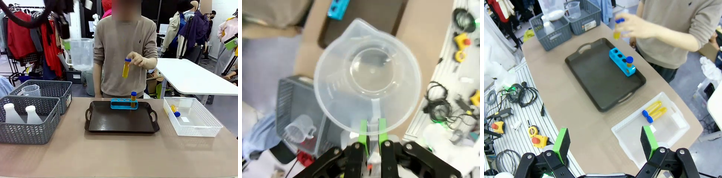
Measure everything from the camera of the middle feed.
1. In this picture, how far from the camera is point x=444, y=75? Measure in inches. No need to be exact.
26
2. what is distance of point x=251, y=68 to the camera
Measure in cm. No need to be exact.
158
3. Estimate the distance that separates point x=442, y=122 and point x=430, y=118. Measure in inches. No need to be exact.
3
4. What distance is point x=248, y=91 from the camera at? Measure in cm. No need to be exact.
171
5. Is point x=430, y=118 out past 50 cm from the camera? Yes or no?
Yes
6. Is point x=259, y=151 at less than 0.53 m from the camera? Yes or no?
No
